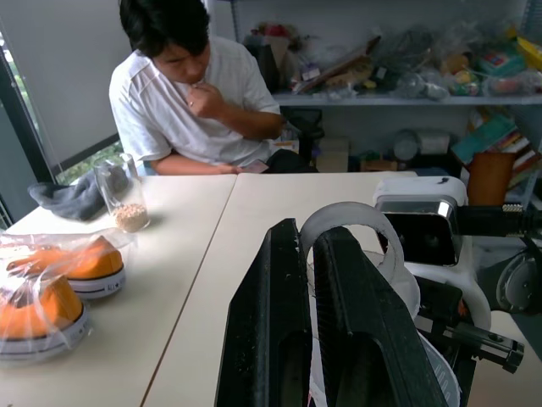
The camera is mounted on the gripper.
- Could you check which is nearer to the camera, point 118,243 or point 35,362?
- point 35,362
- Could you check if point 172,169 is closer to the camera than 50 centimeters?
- no
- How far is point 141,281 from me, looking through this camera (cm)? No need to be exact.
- around 45 centimeters
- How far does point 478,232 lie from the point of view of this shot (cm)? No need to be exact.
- around 17 centimeters
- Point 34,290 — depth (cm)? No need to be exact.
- around 33 centimeters
